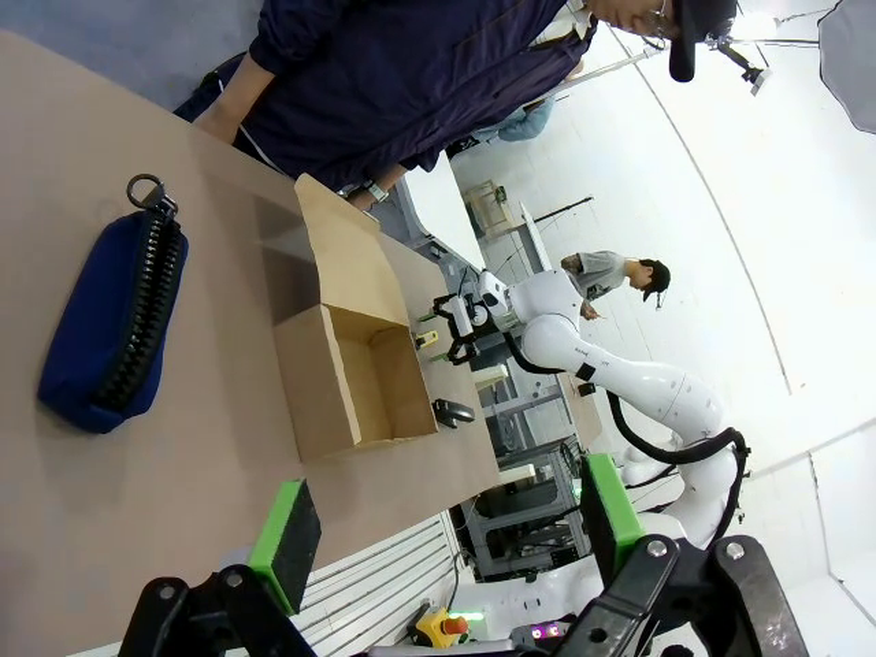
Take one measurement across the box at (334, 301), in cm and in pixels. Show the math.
Actual span ≈ 41.1 cm
Endpoints: (304, 176), (369, 445)
Span in the image = √((369 - 304)² + (445 - 176)²) = 277 px
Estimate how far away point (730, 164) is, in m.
3.575
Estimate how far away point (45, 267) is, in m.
0.344
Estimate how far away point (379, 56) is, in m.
0.657
